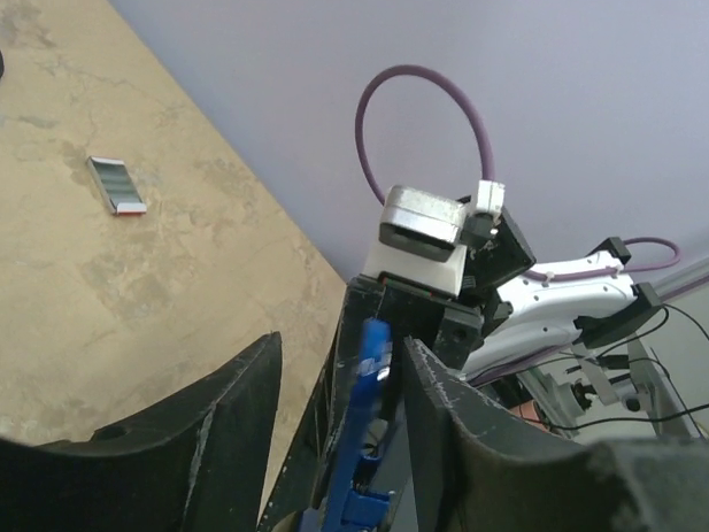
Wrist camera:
> How far back from the lens is point <675, 159> (millimetres)? Tell me briefly.
Maybe 641 mm.
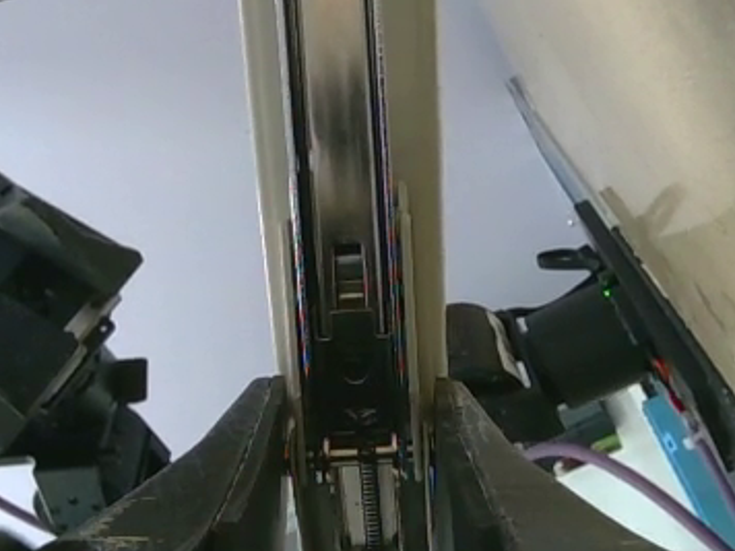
> How far back from the lens is point <508, 246> (millimetres)? Tell me briefly.
Maybe 781 mm.
